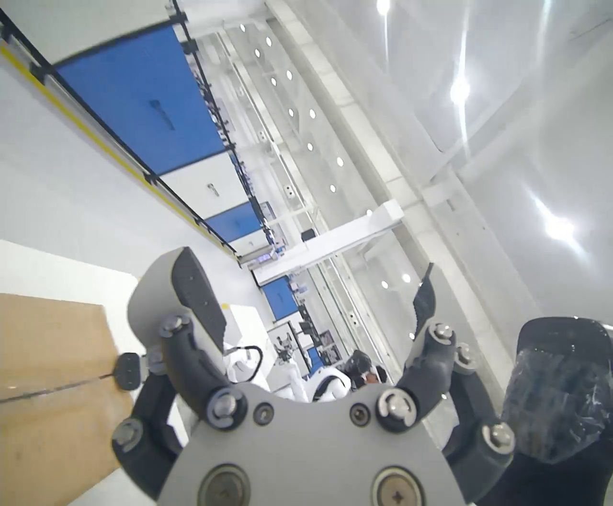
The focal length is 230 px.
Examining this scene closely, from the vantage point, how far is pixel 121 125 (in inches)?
80.21

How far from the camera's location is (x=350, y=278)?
7236 mm

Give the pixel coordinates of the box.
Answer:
(48,364)

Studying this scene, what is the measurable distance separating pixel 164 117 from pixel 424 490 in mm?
2952

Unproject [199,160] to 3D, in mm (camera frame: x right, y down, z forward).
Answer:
(-1434, -1185, 2870)

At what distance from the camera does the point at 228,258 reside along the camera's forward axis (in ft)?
17.421

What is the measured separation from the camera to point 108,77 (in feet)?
5.463

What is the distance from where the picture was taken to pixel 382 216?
218.28 inches

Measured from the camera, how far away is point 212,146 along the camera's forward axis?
2767 millimetres

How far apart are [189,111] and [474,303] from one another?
595.6 centimetres

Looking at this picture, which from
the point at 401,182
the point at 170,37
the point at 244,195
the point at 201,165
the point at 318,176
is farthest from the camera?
the point at 318,176

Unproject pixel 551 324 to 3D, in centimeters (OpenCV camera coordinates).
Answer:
(38.2, 11.3, 33.5)

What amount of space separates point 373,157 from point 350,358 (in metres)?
4.719

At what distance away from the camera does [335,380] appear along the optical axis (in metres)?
1.711

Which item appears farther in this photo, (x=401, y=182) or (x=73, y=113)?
(x=401, y=182)

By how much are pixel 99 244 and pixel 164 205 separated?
1566 millimetres

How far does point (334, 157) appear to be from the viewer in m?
6.332

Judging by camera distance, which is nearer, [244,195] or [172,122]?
[172,122]
